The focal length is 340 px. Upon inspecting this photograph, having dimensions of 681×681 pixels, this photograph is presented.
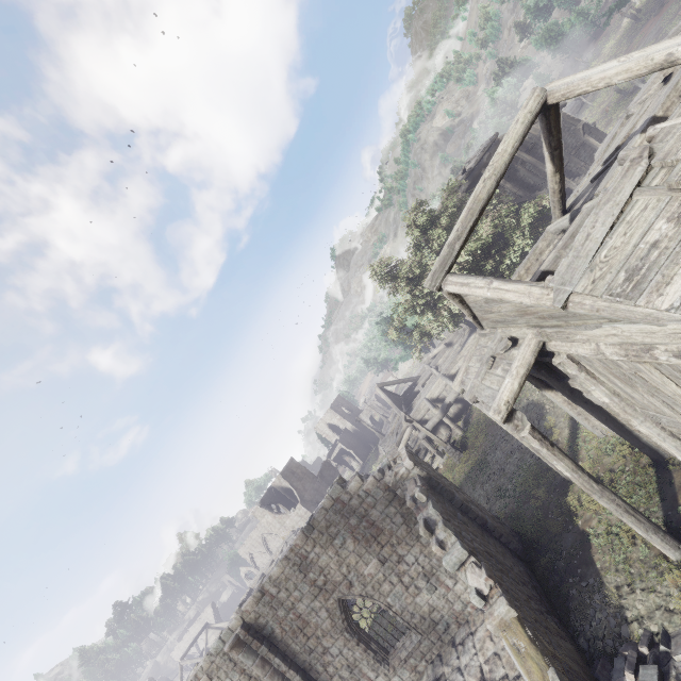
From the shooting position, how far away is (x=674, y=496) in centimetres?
909

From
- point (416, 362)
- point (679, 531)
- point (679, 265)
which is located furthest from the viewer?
point (416, 362)

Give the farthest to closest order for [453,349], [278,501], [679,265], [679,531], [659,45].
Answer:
[278,501]
[453,349]
[679,531]
[659,45]
[679,265]

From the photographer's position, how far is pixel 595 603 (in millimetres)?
9359

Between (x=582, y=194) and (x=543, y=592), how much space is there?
1316 cm

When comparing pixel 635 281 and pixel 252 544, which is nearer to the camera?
pixel 635 281

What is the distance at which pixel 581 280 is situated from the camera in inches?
216

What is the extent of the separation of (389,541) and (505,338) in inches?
357

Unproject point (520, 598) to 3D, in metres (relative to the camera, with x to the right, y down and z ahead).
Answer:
(5.02, 7.18, 9.47)

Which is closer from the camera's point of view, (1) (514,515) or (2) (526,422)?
(2) (526,422)

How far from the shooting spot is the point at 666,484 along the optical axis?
9.45m

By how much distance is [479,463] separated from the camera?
65.8ft

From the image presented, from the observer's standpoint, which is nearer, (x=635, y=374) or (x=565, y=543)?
(x=635, y=374)

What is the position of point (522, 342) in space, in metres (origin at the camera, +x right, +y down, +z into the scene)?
(4.88, 0.04, 9.11)

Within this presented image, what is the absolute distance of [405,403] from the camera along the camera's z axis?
1248 inches

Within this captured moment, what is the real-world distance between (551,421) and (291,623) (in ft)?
47.4

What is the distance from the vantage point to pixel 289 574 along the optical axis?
543 inches

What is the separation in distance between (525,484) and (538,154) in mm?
24974

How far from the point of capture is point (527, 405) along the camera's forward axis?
18.7 metres

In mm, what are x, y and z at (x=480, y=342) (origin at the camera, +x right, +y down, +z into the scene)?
(5156, 59, 12547)

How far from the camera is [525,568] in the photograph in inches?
458

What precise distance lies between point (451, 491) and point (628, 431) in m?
5.94

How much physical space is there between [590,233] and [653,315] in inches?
71.3
